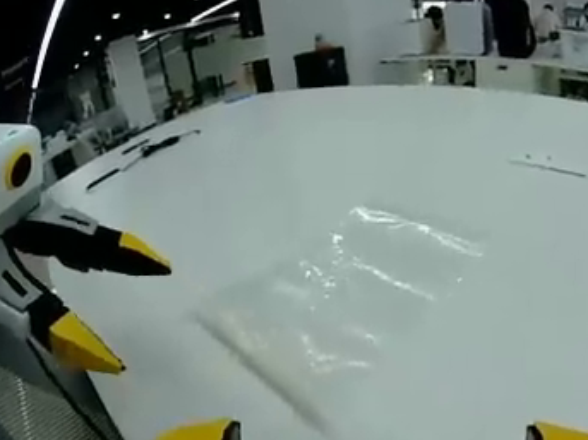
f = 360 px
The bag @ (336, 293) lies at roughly 12.3 inches from the camera.
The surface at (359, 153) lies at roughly 24.8 inches from the camera.
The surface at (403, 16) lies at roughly 106.8 inches from the camera.
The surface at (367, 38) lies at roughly 101.7 inches from the camera.
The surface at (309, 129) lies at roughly 33.9 inches from the camera.
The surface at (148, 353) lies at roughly 11.9 inches from the camera.
